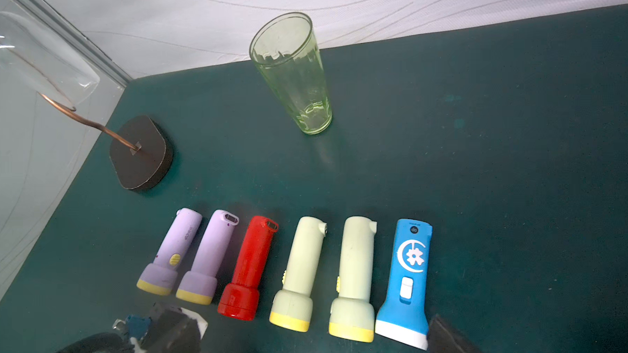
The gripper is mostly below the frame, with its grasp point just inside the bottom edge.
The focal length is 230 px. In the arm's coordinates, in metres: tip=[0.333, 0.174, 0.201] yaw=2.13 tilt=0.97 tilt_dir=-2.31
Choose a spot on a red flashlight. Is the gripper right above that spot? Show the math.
Red flashlight: pixel (237, 305)
Where the gripper would land: (369, 327)
Error right in the image ≈ -0.150 m
Error up in the image ≈ 0.019 m
Image right, in the arm's axes = (cos(yaw), sin(yaw)) = (cos(2.13), sin(2.13)) = (-0.531, 0.848)
Image up, in the arm's axes = (-sin(yaw), cos(yaw)) = (-0.848, -0.531)
Move = error right × image right + error up × image up = -0.150 × (-0.531, 0.848) + 0.019 × (-0.848, -0.531) = (0.064, -0.137) m
Goal = tip + move = (0.333, 0.174) + (0.064, -0.137) = (0.397, 0.037) m
Length of the move = √(0.064² + (-0.137)²) = 0.151 m
Lined up (within 0.02 m)? 0.151 ≥ 0.02, so no
